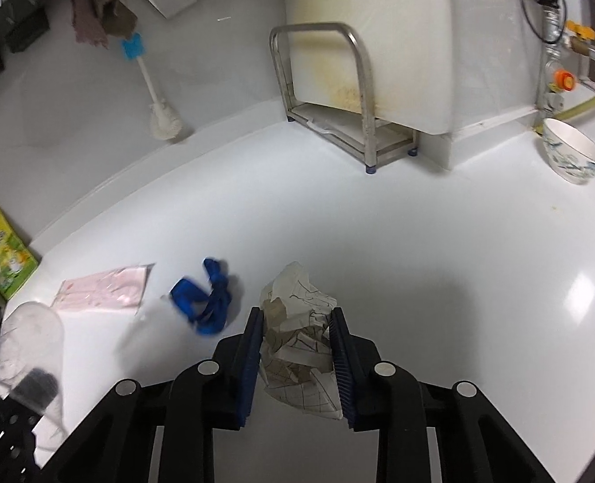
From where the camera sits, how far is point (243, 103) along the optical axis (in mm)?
398

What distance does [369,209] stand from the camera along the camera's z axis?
0.855 ft

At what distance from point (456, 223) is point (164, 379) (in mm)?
292

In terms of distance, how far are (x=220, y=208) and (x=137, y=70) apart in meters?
0.254

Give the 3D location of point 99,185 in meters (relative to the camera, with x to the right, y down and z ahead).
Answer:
(-0.326, -0.097, 0.357)

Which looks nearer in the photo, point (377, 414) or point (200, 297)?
point (377, 414)

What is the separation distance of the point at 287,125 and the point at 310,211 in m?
0.226

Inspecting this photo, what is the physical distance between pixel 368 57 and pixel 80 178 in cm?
44.1

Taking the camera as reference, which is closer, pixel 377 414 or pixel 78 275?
pixel 377 414

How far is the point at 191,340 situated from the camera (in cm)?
19.8

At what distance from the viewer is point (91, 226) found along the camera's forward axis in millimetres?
360

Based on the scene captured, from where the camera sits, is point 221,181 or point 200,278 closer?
point 200,278

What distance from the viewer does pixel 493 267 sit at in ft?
0.622

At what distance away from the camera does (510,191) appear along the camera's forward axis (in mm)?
243

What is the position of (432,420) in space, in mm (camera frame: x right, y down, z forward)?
(40, 51, 59)

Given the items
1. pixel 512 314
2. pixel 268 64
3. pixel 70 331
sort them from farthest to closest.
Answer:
pixel 268 64
pixel 70 331
pixel 512 314

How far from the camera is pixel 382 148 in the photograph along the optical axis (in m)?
0.291

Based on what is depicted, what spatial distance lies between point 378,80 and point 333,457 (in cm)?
30.2

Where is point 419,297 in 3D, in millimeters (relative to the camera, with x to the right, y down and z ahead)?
(92, 42, 189)

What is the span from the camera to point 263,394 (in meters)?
0.162

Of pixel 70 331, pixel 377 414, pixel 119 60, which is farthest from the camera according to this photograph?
pixel 119 60

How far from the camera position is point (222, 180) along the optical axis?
34.8 cm

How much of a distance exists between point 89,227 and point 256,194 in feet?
1.003
